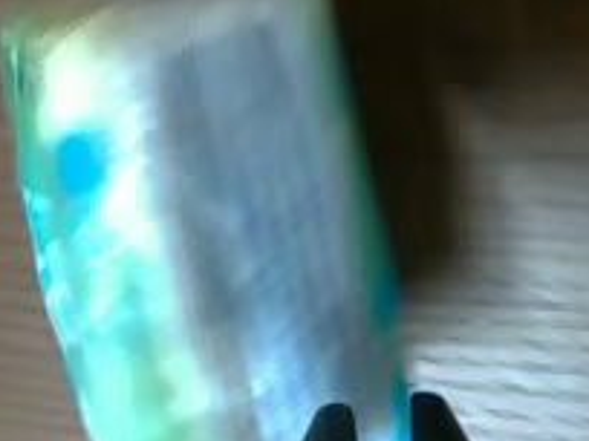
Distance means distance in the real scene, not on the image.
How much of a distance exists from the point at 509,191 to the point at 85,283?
0.058 metres

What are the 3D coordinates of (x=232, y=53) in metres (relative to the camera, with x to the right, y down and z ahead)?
(-0.007, -0.019, 0.106)

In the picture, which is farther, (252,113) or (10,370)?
(10,370)

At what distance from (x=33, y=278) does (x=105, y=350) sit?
5.3cm

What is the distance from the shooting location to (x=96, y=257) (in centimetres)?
10.6

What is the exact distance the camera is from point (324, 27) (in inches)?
4.78

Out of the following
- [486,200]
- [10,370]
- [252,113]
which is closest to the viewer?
[252,113]

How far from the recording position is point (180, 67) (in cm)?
10.2

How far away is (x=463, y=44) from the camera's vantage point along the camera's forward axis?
0.123 metres

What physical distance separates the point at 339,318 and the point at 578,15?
0.163 ft

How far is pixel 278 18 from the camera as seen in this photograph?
0.360 feet

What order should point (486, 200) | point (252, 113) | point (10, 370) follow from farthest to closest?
point (10, 370)
point (486, 200)
point (252, 113)

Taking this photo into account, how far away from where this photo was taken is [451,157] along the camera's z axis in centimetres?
12.9

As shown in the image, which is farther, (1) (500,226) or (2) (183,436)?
(1) (500,226)

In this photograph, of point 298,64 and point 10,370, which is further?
point 10,370

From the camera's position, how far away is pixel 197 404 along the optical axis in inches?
4.27

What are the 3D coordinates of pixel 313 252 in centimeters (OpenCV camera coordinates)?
(0.2, 0.4, 11.4)

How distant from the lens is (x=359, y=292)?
121mm

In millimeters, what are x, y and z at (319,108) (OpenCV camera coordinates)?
(3, -14, 115)

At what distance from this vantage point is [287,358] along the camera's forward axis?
0.112m
